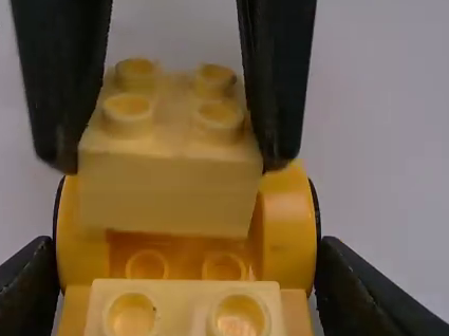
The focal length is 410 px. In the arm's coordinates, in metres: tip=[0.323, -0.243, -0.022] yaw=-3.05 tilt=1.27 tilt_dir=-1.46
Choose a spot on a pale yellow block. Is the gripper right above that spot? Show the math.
Pale yellow block: at (182, 331)
Going straight down, the gripper lands at: (182, 261)
Error right in the picture ≈ 0.001 m
Error up in the picture ≈ -0.022 m
Picture right, in the arm's axes = (cos(yaw), sin(yaw)) = (cos(-3.05), sin(-3.05)) = (-0.996, -0.091)
Picture up, in the arm's axes = (-sin(yaw), cos(yaw)) = (0.091, -0.996)
Move = error right × picture right + error up × picture up = 0.001 × (-0.996, -0.091) + (-0.022) × (0.091, -0.996) = (-0.003, 0.022) m
New position = tip + move = (0.323, -0.243) + (-0.003, 0.022) = (0.320, -0.221) m
Distance to move = √((-0.003)² + 0.022²) = 0.022 m
Lined up (within 0.02 m)? 0.022 ≥ 0.02, so no
